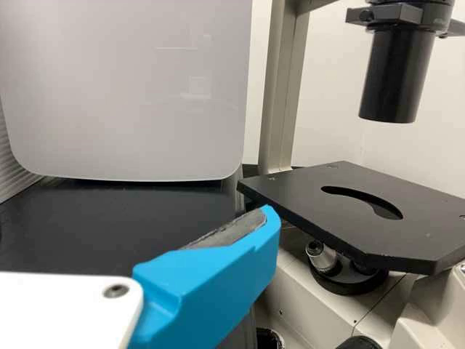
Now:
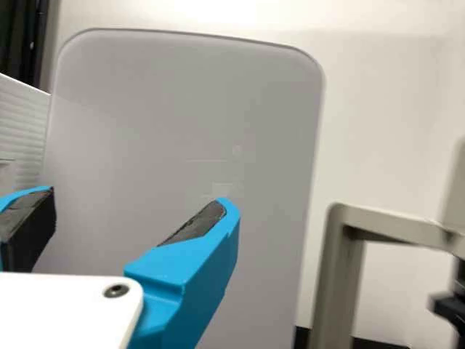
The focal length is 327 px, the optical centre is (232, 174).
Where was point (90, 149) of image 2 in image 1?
out of view
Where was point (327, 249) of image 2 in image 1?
[273, 27]
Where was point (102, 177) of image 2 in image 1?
out of view
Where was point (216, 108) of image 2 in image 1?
out of view
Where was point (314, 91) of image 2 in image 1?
out of view
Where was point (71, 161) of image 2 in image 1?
out of view
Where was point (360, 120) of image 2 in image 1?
out of view
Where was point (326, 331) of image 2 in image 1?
[273, 104]
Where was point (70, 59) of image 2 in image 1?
out of view
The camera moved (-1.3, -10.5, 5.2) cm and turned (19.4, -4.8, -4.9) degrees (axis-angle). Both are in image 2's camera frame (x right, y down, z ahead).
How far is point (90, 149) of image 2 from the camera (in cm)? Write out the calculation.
In image 1: out of view, so can't triangulate
Depth by eye ~ 33.9 cm
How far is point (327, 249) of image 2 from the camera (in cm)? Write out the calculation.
In image 1: (273, 27)
Lens distortion: small
Without the rotation = (273, 27) rotated by (-19.4, 4.8, 4.9) degrees = (304, 150)
Shift in y = 150 - 249 = -99 px
Pixels from centre = 150 - 174 = -24 px
Depth = (focal length * move down - pixels from centre * move ahead) / shift = (327 * (-10.5) - (-24) * 5.2) / (-99) = (-3433.5 - (-124.8)) / (-99) = -3308.7 / (-99) = 33.4 cm
